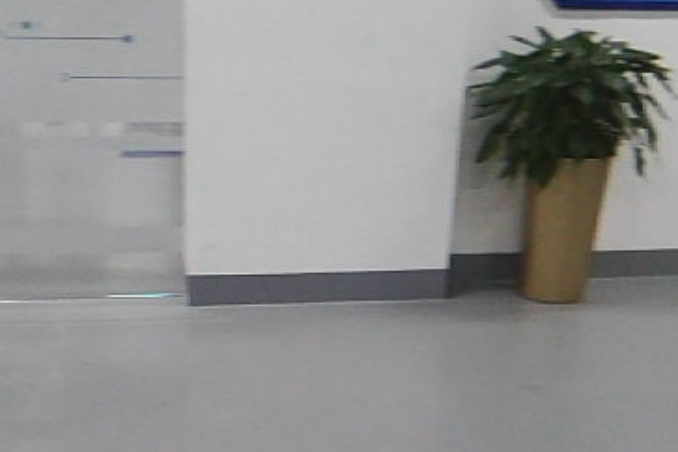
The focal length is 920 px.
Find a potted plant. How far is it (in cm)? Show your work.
Position in the image: (570, 98)
Opposite edges: (524, 250), (587, 31)
Apparent span = sqrt((587 - 524)**2 + (250 - 31)**2) = 228 px
Real span ~ 77.0 cm
Depth = focal length * real span / apparent span = 920 * 77.0 / 228 = 310.7 cm
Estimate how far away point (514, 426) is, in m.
2.334
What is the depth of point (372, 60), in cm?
305.7
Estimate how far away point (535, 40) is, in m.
3.330
